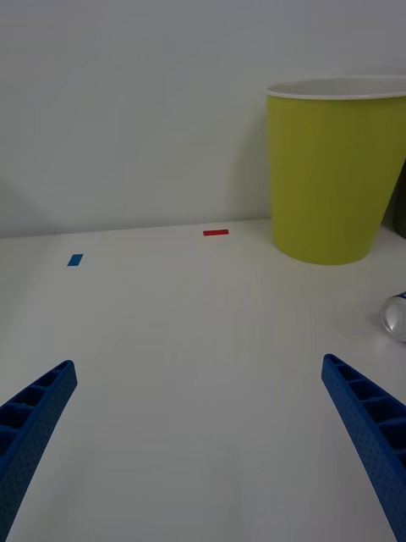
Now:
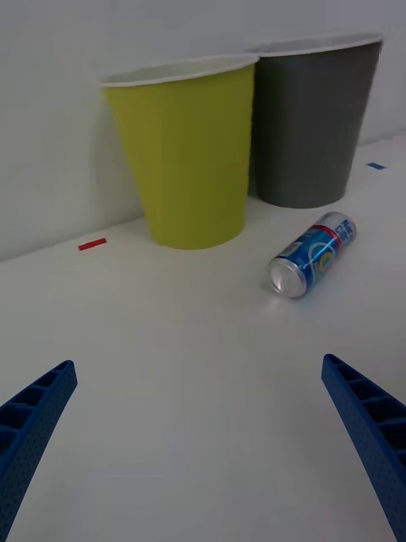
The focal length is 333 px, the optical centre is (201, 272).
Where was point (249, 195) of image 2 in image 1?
[382, 225]
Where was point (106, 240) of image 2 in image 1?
[228, 232]
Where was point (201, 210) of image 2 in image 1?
[329, 228]
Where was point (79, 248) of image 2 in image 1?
[204, 233]
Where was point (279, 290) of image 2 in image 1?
[391, 330]
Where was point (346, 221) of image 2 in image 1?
out of view
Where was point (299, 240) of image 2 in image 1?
out of view
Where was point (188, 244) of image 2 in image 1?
[306, 257]
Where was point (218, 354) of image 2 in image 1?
[308, 371]
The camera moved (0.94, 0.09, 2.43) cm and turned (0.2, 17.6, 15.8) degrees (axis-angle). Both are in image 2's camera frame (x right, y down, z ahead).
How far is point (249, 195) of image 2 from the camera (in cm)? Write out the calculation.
Same point in image 1: (382, 225)
Lens distortion: small
Without the rotation = (382, 225) rotated by (-0.2, -17.6, -15.8) degrees = (250, 201)
Disparity in y = 201 - 195 = 6 px, too small to triangulate
Depth: about 63.0 cm
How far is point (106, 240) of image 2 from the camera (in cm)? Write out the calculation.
Same point in image 1: (228, 232)
Lens distortion: small
Without the rotation = (228, 232) rotated by (-0.2, -17.6, -15.8) degrees = (113, 240)
Disparity in x = 113 - 106 = 7 px, too small to triangulate
Depth: about 56.8 cm
